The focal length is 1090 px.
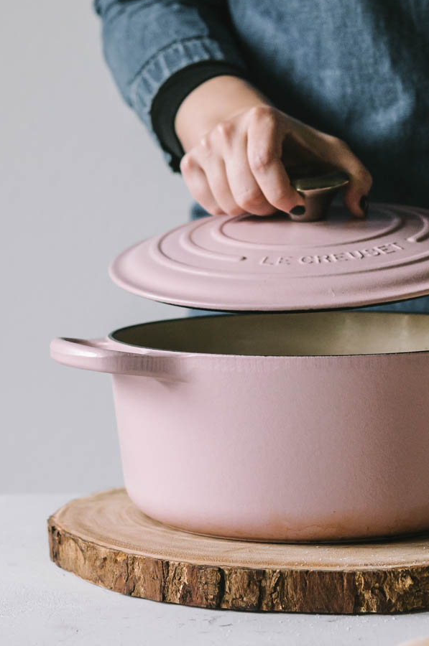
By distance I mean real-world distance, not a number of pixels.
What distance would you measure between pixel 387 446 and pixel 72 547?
0.74 ft

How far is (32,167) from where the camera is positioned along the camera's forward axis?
1528mm

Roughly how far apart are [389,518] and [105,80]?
3.15 feet

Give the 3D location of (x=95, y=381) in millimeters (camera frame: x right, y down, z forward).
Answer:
(-170, 82, 1567)

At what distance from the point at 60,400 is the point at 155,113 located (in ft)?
2.14

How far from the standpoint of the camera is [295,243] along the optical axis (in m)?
0.76

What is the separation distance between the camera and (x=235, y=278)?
0.72m

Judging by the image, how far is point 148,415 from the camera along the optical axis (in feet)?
2.39

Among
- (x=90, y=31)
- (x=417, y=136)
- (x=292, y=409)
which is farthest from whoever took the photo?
(x=90, y=31)

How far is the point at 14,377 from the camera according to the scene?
157 cm

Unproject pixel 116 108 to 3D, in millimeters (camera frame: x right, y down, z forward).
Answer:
(-139, -302, 1512)

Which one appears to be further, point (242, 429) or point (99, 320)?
point (99, 320)

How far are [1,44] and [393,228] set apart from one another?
891 millimetres

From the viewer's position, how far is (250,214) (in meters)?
0.85

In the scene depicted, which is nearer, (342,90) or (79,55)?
(342,90)

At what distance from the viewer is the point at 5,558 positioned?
804mm

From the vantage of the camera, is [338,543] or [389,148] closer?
[338,543]

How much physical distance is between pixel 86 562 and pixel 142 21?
0.55m

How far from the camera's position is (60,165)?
153 centimetres

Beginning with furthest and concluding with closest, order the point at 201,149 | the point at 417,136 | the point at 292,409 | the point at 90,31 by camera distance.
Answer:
the point at 90,31
the point at 417,136
the point at 201,149
the point at 292,409

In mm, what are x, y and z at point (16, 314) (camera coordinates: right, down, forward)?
(-281, -14, 1555)

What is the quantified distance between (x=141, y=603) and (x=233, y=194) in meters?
0.31

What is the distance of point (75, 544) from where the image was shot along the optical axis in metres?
0.75
